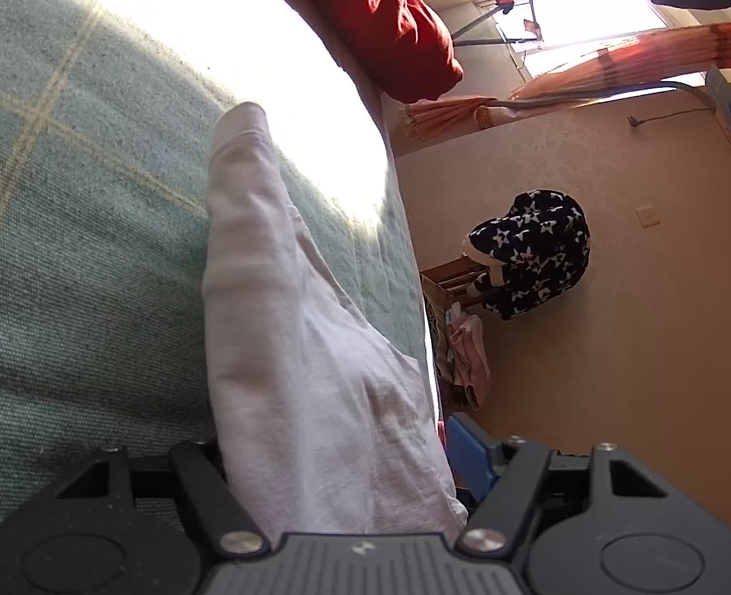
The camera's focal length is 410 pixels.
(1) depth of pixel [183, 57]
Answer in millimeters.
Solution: 209
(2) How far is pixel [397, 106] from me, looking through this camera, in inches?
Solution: 81.0
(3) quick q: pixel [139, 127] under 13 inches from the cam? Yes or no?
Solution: Yes.
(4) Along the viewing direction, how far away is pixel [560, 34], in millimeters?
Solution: 1872
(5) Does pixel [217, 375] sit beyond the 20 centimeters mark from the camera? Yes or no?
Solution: No.
